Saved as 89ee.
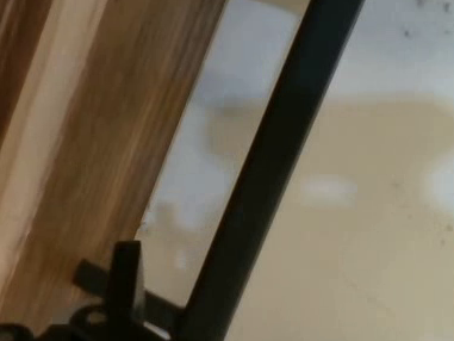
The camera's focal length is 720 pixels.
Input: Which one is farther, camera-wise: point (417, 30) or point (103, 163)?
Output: Point (417, 30)
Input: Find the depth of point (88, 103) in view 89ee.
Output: Approx. 20cm
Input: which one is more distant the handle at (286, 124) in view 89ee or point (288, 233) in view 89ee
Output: Point (288, 233) in view 89ee
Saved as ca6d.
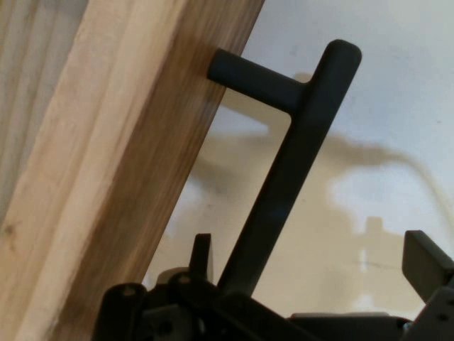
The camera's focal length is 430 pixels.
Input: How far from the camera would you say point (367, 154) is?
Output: Approx. 23cm
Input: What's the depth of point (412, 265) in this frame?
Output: Approx. 16cm
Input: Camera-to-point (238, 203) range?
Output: Approx. 25cm
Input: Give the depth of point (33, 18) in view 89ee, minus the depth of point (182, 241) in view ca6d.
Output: -7cm
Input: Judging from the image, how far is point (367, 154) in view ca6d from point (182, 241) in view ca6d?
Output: Approx. 12cm
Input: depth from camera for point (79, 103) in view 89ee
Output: Approx. 20cm
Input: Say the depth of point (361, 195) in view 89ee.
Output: Approx. 29cm
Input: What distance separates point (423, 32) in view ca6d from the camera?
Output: Approx. 23cm
